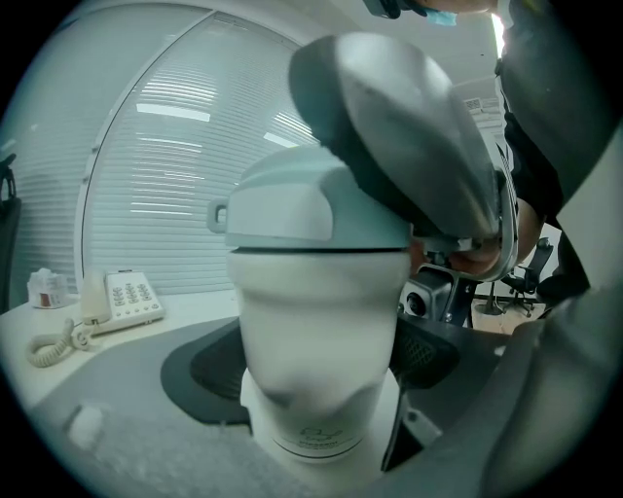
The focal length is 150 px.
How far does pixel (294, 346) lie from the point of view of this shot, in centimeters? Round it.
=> Roughly 5 cm
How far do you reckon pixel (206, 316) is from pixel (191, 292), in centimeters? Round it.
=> Roughly 19 cm
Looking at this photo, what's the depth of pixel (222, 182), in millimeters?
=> Roughly 427 mm
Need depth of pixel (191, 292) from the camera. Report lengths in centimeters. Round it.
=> Roughly 38 cm
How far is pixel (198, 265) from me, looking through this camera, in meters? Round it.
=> Roughly 0.39 m
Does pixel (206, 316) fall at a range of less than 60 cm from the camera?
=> Yes
